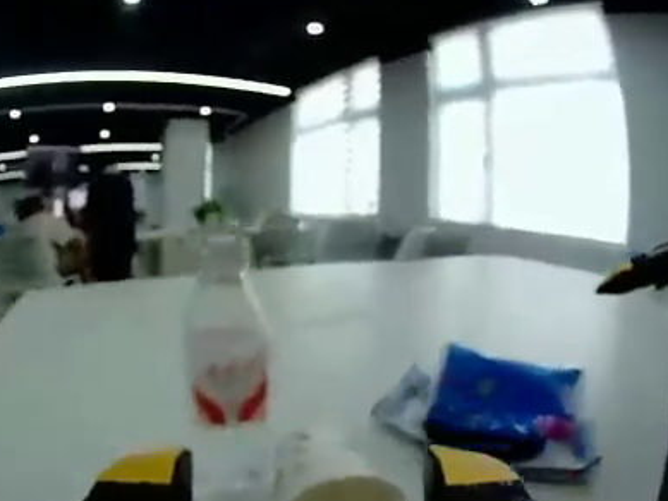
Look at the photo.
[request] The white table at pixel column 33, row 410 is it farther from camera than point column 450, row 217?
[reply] nope
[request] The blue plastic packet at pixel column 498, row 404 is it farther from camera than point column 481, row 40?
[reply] nope
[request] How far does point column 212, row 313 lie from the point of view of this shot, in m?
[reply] 0.199 metres
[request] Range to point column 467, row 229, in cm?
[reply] 285.0 centimetres
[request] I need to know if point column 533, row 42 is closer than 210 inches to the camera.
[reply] yep
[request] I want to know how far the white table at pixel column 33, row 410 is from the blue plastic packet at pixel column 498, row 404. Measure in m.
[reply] 0.452 metres
